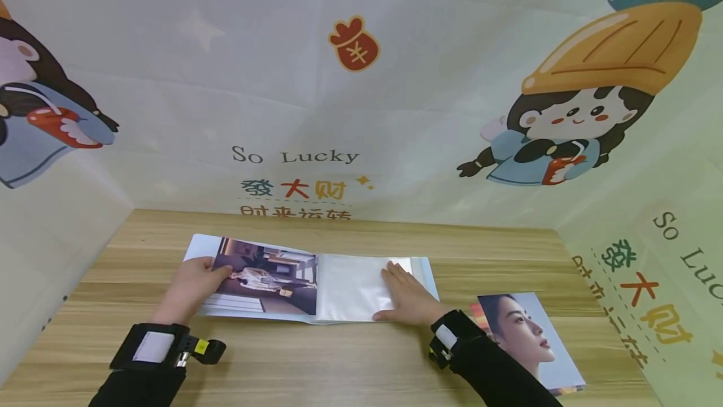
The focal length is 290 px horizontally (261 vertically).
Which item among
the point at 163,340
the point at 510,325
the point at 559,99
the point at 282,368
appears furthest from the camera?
the point at 510,325

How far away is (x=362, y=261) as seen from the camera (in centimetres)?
59.0

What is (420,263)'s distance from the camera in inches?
24.23

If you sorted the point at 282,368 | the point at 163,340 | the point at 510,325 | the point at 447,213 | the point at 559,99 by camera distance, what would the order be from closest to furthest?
the point at 163,340
the point at 559,99
the point at 282,368
the point at 510,325
the point at 447,213

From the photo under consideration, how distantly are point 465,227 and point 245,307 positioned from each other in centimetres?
51.6

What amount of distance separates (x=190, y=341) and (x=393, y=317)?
302 mm

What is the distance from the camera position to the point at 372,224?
694 mm

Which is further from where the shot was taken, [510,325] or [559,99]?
[510,325]

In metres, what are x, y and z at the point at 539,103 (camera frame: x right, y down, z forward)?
(0.246, -0.160, 0.425)

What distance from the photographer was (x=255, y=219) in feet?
2.191

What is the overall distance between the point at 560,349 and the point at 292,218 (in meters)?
0.600

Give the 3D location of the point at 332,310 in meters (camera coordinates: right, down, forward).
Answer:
(-0.067, 0.211, 0.513)

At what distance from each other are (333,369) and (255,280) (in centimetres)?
20.3

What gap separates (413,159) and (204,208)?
47.0cm

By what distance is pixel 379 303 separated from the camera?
0.539 meters

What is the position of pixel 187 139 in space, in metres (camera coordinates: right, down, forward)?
(-0.292, -0.112, 0.467)

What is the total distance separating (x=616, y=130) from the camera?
1.601ft

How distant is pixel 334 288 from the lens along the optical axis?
537mm

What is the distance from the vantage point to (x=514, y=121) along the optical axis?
44.8 centimetres

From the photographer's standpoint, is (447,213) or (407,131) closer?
(407,131)

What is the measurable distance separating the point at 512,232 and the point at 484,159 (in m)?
0.309

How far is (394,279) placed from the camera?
0.547 m

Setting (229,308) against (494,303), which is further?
(494,303)
